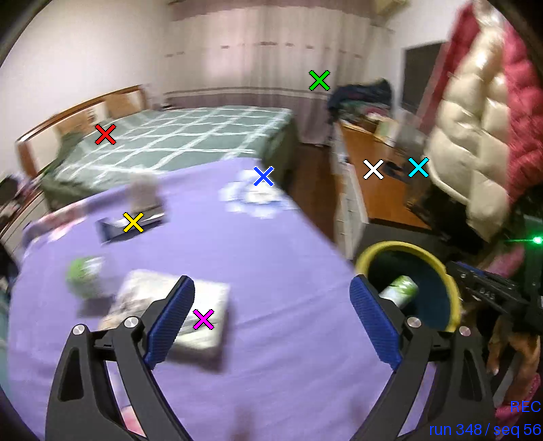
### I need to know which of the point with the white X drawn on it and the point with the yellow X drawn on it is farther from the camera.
It's the point with the white X drawn on it.

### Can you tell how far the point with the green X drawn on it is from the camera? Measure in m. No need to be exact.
Estimated at 2.20 m.

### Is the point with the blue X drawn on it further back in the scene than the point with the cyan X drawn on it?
No.

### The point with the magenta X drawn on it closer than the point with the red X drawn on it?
Yes.

